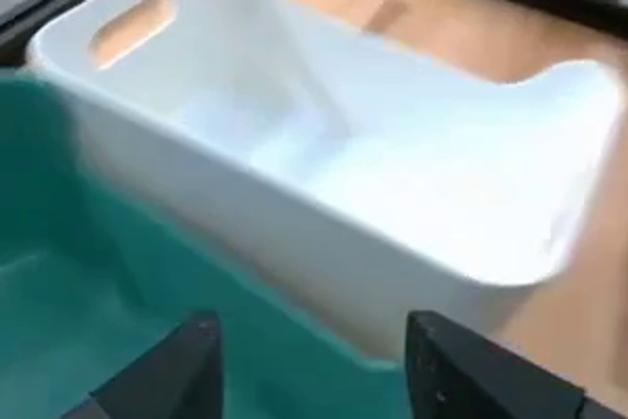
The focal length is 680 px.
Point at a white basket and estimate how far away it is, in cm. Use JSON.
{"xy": [386, 174], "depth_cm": 32.5}
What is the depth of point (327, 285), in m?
0.21
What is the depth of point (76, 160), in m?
0.24
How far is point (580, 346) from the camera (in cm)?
27.1
